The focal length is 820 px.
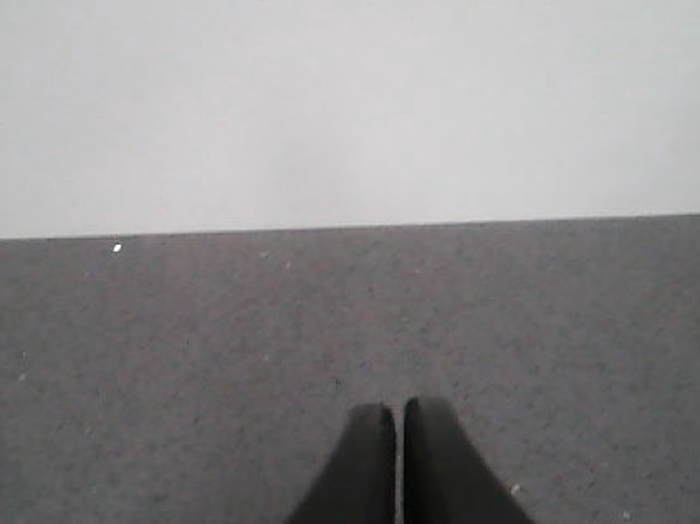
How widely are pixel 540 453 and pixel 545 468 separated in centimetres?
1.0

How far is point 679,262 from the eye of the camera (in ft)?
1.976

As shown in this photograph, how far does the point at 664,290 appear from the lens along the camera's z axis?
574 millimetres

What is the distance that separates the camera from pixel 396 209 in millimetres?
643

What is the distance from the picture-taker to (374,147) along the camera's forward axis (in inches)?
24.08

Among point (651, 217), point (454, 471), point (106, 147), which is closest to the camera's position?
point (454, 471)

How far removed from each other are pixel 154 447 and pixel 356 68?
0.943 feet

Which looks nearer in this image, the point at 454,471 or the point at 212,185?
the point at 454,471

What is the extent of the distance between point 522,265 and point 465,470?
522 mm

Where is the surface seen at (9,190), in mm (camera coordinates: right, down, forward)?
(-250, -52, 618)

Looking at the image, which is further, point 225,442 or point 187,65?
point 187,65

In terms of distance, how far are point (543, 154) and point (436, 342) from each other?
0.624 feet

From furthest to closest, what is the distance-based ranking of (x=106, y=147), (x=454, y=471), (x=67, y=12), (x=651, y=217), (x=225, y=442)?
(x=651, y=217), (x=106, y=147), (x=67, y=12), (x=225, y=442), (x=454, y=471)

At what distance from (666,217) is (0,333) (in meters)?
0.504

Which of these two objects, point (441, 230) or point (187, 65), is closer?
point (187, 65)

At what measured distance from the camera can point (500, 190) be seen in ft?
2.100

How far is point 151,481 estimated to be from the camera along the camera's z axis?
0.443 metres

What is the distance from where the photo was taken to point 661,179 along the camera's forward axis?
25.34 inches

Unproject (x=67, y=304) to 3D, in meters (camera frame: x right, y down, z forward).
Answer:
(-0.193, 0.030, 0.573)

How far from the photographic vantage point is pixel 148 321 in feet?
1.822

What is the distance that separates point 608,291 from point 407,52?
22.1 centimetres

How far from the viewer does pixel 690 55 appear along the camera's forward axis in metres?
0.584

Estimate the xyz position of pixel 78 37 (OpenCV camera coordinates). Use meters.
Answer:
(-0.179, -0.149, 0.551)
